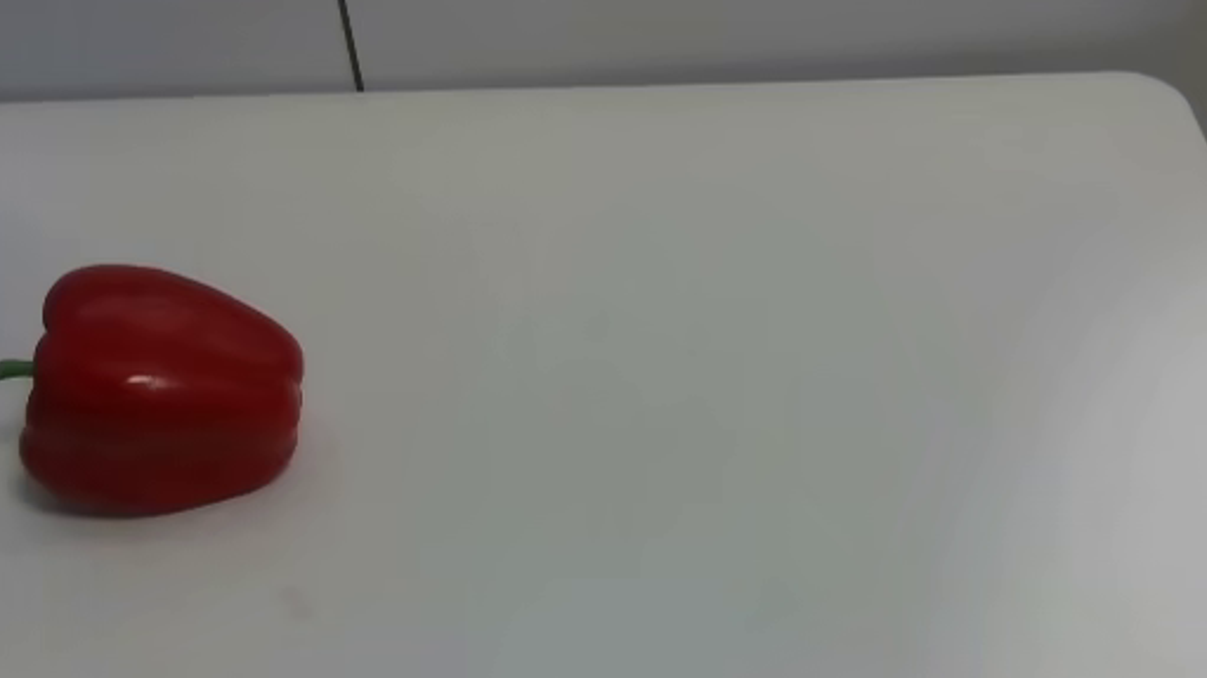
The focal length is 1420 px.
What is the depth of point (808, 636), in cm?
46.5
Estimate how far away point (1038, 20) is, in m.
0.676
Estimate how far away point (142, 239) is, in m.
0.599
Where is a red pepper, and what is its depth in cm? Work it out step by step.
Position in the image: (164, 409)
Edge pixels: (135, 512), (157, 270)
Span in the image = sqrt((157 - 135)^2 + (512 - 270)^2) = 243 px
Physical span: about 8.1 cm
Depth = focal length * physical span / span in the image = 1420 * 8.1 / 243 = 47.3 cm
